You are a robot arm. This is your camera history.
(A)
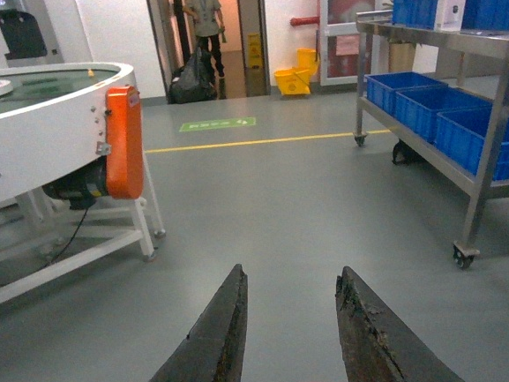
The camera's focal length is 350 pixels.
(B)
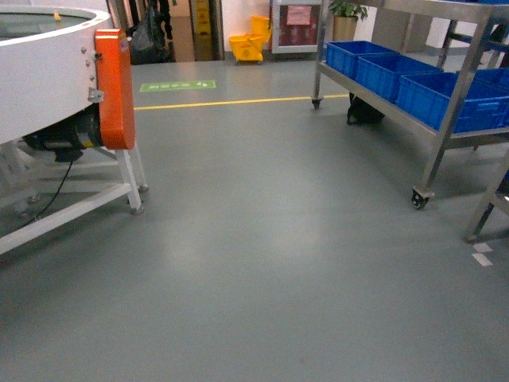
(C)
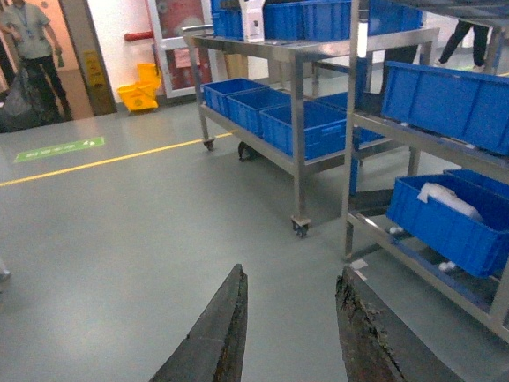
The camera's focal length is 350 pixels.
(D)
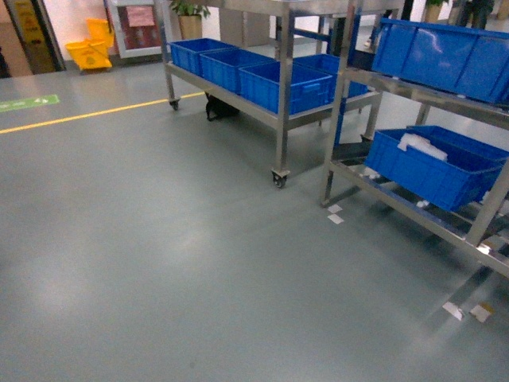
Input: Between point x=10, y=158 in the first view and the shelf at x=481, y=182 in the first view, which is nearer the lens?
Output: point x=10, y=158 in the first view
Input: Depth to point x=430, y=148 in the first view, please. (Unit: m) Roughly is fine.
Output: 1.69 m
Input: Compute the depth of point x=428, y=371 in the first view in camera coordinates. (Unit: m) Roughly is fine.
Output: 0.06 m
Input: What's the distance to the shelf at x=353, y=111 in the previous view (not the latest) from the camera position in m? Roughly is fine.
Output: 1.27 m
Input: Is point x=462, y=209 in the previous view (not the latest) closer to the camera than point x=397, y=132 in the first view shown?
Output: yes
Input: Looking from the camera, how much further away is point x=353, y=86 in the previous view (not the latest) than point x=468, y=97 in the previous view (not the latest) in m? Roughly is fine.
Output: 0.29 m
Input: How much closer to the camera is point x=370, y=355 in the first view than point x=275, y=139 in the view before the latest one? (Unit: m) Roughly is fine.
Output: 1.75 m
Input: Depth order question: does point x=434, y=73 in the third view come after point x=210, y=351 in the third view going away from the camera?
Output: yes
